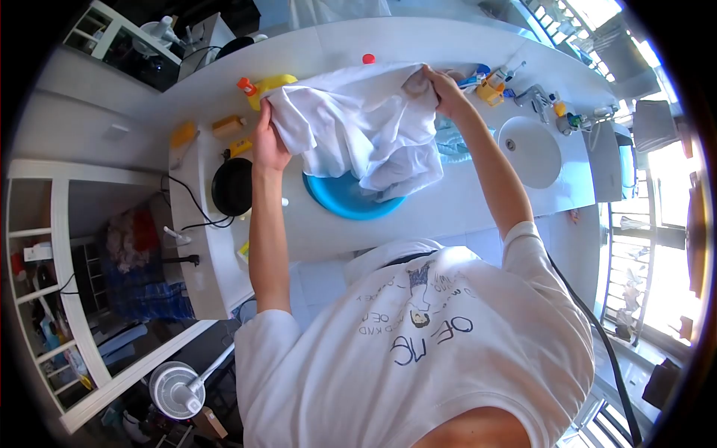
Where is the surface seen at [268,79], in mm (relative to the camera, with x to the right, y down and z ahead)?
(-216, -409, 459)

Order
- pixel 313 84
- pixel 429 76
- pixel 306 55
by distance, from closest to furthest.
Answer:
1. pixel 313 84
2. pixel 429 76
3. pixel 306 55

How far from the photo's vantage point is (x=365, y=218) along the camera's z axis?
807 millimetres

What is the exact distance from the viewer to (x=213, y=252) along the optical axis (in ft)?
1.997

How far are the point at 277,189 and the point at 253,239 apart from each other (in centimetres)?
9.7

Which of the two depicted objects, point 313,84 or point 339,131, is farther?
point 339,131

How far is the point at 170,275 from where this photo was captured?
123.2 centimetres

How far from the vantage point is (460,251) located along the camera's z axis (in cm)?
44.7

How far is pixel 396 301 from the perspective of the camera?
33.2cm

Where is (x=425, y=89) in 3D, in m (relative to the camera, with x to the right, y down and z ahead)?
(0.140, -0.285, 0.356)

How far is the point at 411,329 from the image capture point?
0.866 ft

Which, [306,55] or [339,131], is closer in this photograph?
[339,131]

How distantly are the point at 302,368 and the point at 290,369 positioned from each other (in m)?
0.017

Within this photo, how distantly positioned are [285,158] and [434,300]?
0.330 m

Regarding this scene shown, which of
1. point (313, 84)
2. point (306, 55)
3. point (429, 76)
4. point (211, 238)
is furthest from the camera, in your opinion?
point (211, 238)

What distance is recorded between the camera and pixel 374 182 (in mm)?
746

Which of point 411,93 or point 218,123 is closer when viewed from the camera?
point 411,93

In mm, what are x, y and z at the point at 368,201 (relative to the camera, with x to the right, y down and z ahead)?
(57, -130, 792)

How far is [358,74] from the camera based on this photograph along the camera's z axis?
321mm

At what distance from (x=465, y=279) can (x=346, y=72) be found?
0.400 meters

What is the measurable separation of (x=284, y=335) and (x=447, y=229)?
1.300 m

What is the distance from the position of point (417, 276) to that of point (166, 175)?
83.9 cm

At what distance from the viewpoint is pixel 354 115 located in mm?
432
